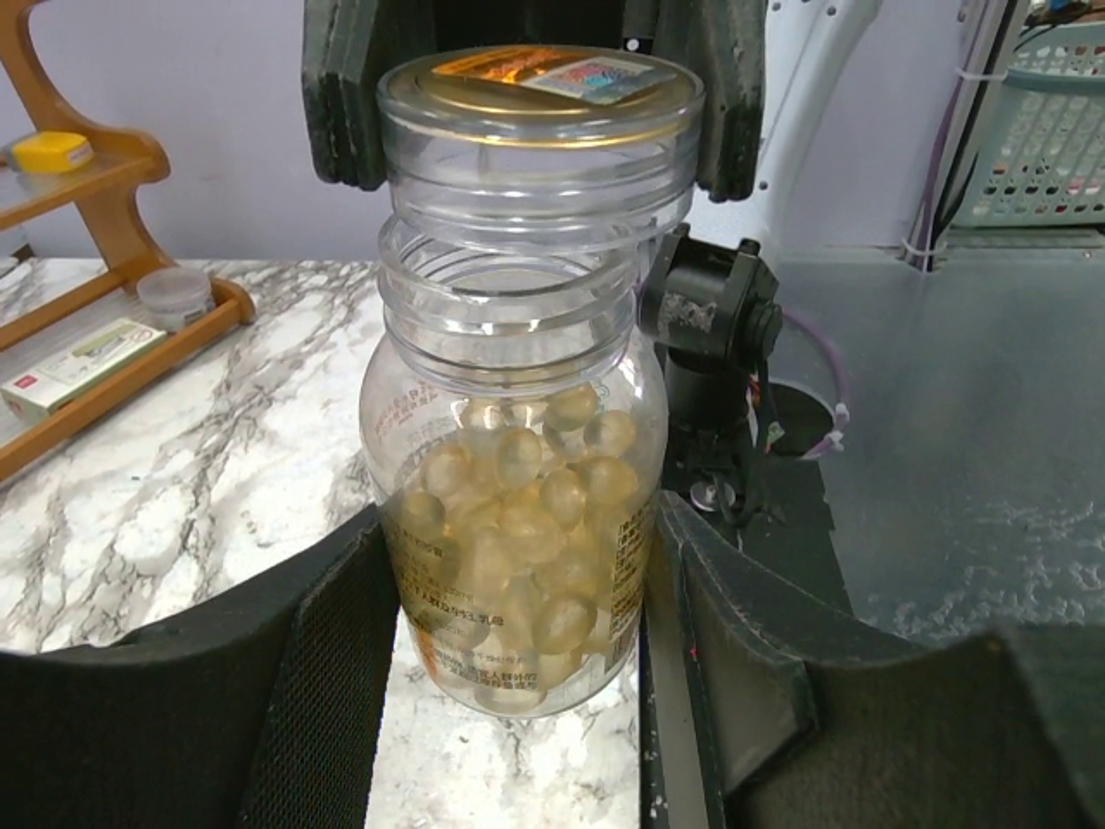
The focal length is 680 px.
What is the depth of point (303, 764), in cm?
8.1
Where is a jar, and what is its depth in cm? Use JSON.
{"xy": [515, 405], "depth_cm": 9.2}
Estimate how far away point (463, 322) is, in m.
0.08
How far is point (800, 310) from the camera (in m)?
0.65
